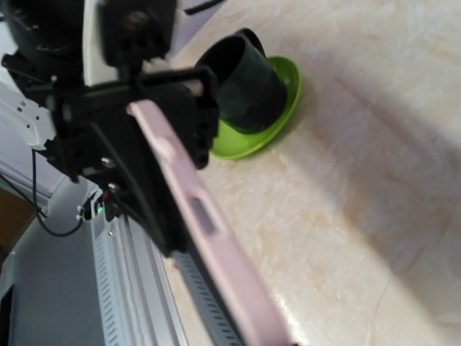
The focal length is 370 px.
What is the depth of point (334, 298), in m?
0.28
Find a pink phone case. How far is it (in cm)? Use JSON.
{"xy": [235, 277], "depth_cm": 10.3}
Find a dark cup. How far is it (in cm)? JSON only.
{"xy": [252, 93], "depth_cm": 38.1}
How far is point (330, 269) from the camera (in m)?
0.29
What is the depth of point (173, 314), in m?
0.38
